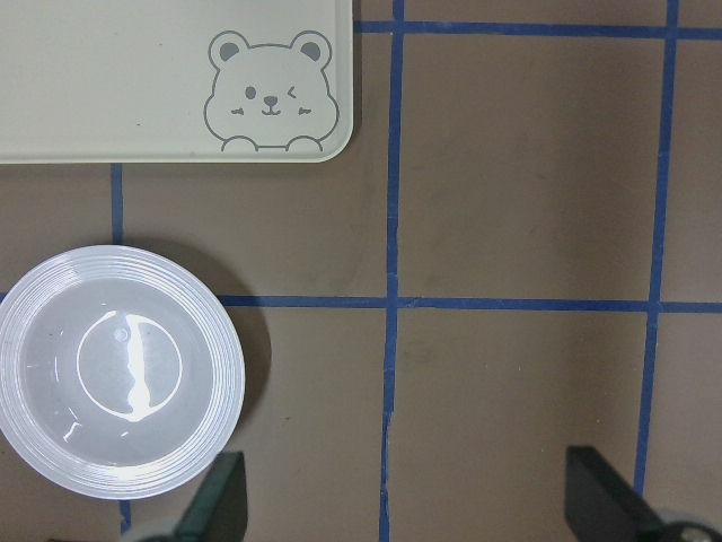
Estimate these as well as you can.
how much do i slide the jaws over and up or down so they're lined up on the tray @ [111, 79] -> left by 0.230 meters, up by 0.189 meters
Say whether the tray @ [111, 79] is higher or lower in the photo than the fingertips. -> higher
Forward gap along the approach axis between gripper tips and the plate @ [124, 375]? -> 0.311 meters
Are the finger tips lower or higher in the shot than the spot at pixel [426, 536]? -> higher
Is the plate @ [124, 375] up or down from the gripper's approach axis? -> down
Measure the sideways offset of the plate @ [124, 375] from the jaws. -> left by 0.230 meters
